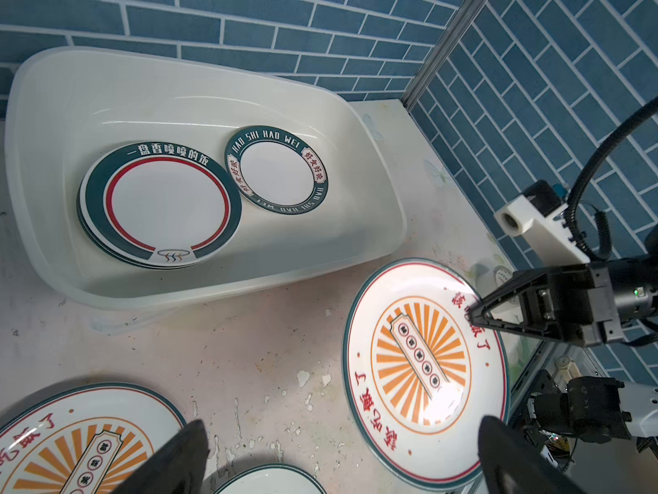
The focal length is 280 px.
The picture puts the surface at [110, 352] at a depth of 0.31 m.
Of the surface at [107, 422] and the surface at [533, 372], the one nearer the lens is the surface at [107, 422].
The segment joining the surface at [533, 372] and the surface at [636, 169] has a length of 0.44 m.
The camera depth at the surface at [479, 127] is 0.76 m.
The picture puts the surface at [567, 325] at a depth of 0.23 m.
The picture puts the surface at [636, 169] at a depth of 0.54 m.
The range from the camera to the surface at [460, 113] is 0.78 m.
